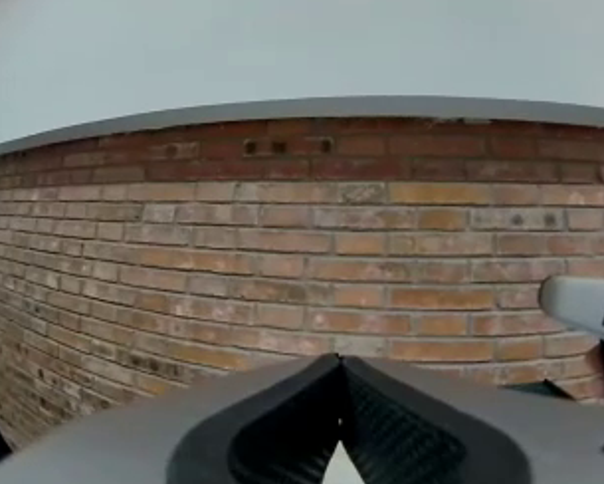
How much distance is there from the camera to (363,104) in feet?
1.874

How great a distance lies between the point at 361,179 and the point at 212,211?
0.386 m

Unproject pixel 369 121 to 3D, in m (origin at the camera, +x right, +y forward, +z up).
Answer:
(0.161, 0.675, 0.291)

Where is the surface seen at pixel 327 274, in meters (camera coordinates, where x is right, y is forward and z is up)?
(0.058, 0.683, -0.076)

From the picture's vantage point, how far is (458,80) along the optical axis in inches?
19.35

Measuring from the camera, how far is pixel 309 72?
568 mm

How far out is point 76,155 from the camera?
0.924 meters

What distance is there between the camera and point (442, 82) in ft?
1.640

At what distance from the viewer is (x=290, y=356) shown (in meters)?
0.695

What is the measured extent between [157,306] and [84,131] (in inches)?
22.69

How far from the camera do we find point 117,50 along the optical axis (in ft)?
2.367

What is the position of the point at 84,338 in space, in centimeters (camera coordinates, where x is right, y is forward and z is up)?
(-70.4, 86.5, -31.9)

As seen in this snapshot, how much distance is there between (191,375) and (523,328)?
825 millimetres

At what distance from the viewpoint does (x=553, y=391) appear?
0.484 metres

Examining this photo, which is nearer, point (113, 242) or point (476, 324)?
point (476, 324)

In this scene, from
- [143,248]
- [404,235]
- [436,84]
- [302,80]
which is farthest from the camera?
[143,248]

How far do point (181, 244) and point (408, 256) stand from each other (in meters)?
0.577

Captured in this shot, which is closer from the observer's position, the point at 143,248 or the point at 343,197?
the point at 343,197

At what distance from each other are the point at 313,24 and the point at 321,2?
0.231 ft

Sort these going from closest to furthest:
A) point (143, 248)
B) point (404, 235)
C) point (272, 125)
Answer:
point (404, 235)
point (272, 125)
point (143, 248)

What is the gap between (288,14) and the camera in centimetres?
59.0

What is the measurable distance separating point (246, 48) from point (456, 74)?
472 millimetres

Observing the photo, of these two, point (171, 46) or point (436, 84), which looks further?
point (171, 46)
